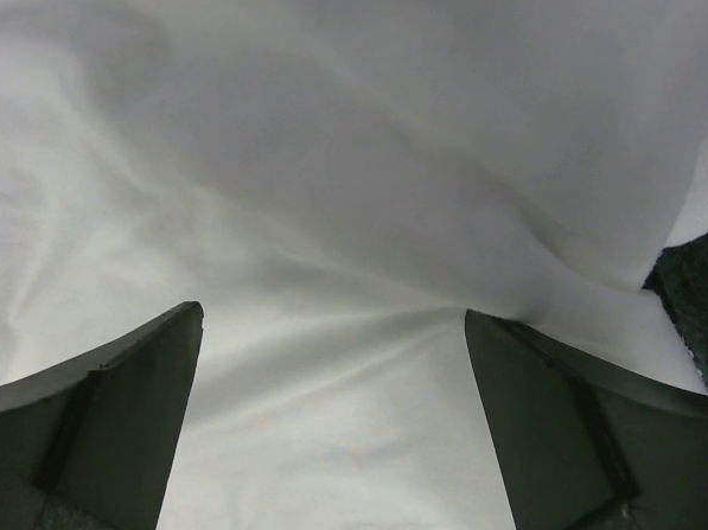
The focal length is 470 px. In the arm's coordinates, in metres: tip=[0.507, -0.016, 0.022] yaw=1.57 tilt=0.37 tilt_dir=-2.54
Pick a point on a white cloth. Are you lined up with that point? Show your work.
White cloth: at (342, 154)
Spot straight below the gripper: (339, 290)
Offset right in the picture ≈ 0.001 m
Offset up in the picture ≈ 0.049 m
Picture right, in the arm's axes = (cos(yaw), sin(yaw)) = (cos(1.57), sin(1.57)) = (0.001, 1.000)
Picture up, in the arm's axes = (-sin(yaw), cos(yaw)) = (-1.000, 0.001)
Move = offset right × picture right + offset up × picture up = 0.001 × (0.001, 1.000) + 0.049 × (-1.000, 0.001) = (-0.049, 0.001) m
Target = tip + move = (0.507, -0.016) + (-0.049, 0.001) = (0.458, -0.015) m
Distance to move = √((-0.049)² + 0.001²) = 0.049 m
Lined up (within 0.02 m)? 0.049 ≥ 0.02, so no
